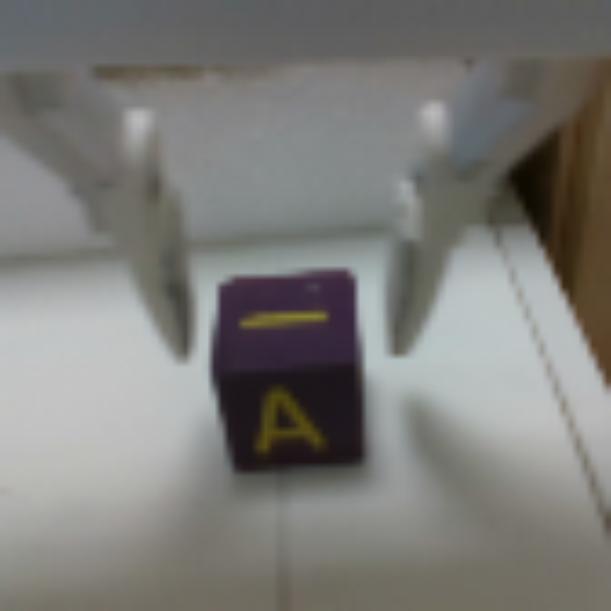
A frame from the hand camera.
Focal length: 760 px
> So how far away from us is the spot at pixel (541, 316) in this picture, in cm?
Approx. 22.6 centimetres.
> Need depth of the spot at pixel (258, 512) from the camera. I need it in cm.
Approx. 18.2 centimetres.
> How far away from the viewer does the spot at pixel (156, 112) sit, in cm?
Approx. 24.0 centimetres.
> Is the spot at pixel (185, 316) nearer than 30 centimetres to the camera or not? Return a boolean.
True
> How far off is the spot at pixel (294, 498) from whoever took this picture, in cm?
Approx. 18.4 centimetres.
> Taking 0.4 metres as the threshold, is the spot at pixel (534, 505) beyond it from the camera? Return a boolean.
False
